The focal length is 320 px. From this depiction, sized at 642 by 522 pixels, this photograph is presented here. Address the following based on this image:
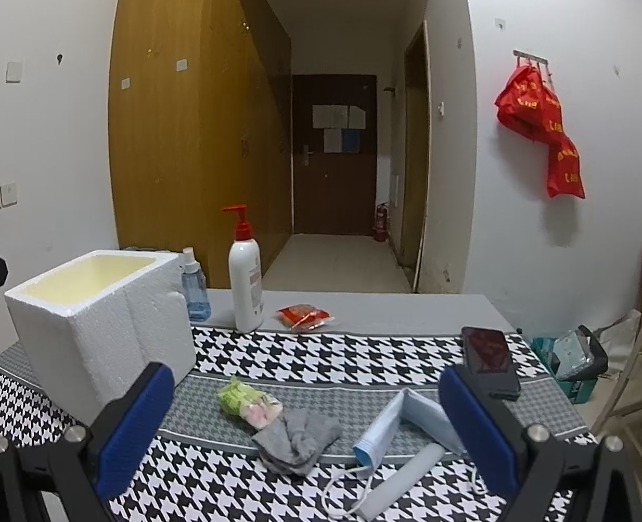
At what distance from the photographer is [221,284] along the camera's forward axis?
180.0 centimetres

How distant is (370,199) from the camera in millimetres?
3947

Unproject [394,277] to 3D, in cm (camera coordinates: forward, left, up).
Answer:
(275.7, -64.8, -14.6)

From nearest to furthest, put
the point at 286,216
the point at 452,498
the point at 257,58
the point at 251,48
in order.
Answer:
the point at 452,498
the point at 251,48
the point at 257,58
the point at 286,216

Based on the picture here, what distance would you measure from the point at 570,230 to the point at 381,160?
2.801m

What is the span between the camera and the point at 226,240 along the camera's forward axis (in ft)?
6.127

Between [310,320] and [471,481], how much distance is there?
1.119ft

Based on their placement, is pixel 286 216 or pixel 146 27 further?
pixel 286 216

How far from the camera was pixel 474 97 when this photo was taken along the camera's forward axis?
116.9cm

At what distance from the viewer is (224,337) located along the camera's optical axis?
48.3 cm

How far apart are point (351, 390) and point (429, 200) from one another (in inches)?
73.83

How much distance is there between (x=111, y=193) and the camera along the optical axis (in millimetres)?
1500

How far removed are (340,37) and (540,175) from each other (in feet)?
10.773

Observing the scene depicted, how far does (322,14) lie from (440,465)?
369.8 cm

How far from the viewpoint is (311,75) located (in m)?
3.508

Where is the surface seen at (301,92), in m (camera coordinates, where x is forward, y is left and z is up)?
(3.593, 0.222, 2.099)

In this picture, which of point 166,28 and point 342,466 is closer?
point 342,466

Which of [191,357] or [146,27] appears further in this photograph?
[146,27]

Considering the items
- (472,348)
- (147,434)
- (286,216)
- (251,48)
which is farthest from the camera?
(286,216)

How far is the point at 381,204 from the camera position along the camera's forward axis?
3.934 metres

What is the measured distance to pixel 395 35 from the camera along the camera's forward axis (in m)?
2.832

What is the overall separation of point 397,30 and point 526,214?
267.0cm

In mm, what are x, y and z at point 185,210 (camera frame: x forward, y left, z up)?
(1517, 687, 265)
